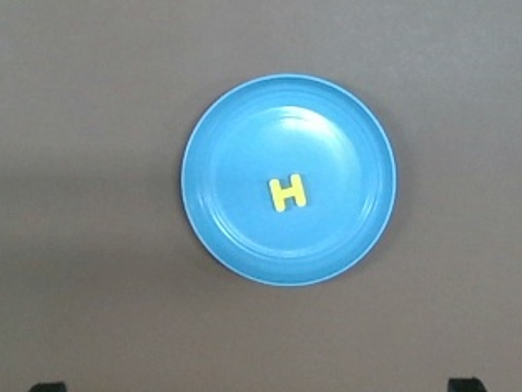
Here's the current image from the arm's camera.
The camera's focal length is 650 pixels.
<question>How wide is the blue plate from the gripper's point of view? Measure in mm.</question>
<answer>197</answer>
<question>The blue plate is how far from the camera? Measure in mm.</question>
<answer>608</answer>
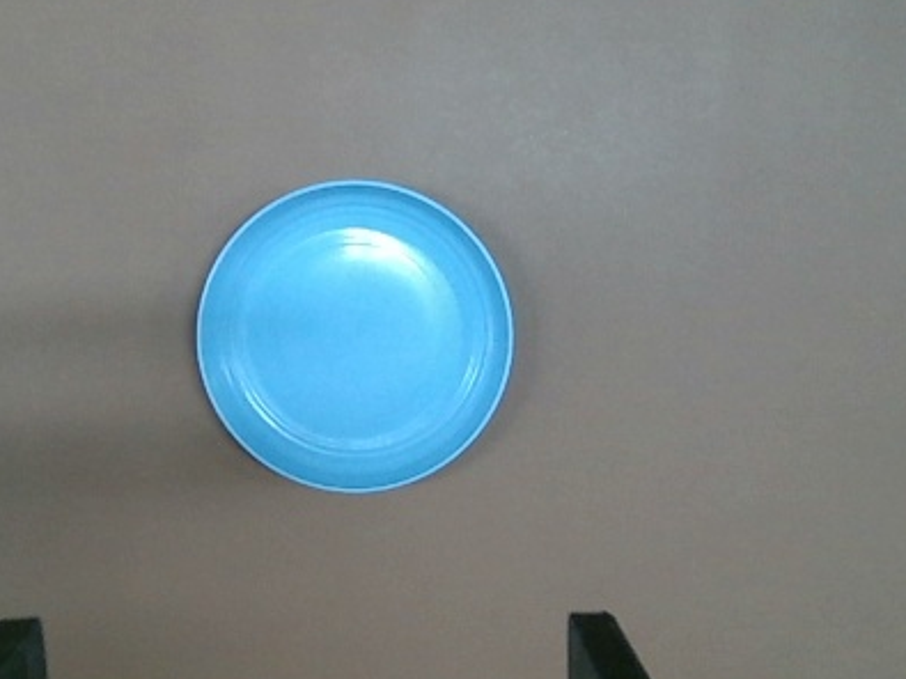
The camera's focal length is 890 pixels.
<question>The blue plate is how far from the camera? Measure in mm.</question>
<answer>569</answer>
